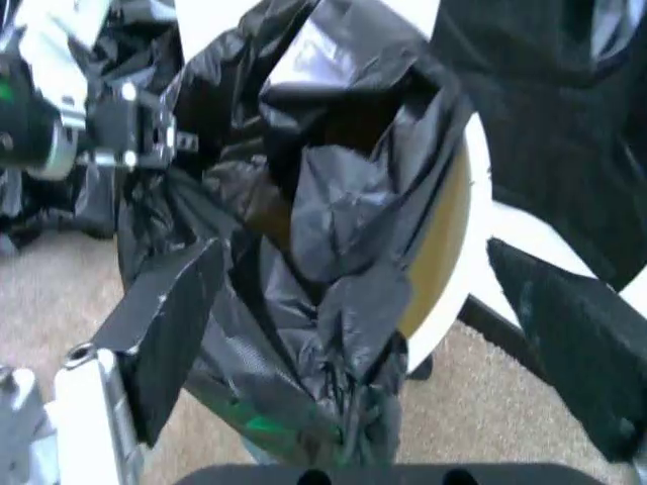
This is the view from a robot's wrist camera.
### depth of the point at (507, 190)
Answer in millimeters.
approximately 451 mm

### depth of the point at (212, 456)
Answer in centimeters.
approximately 46.8 cm

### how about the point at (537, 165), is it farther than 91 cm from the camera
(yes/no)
no

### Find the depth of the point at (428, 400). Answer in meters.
approximately 0.540 m

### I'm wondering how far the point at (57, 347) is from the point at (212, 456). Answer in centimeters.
approximately 32.1 cm

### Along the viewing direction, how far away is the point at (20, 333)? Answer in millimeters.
approximately 567 mm

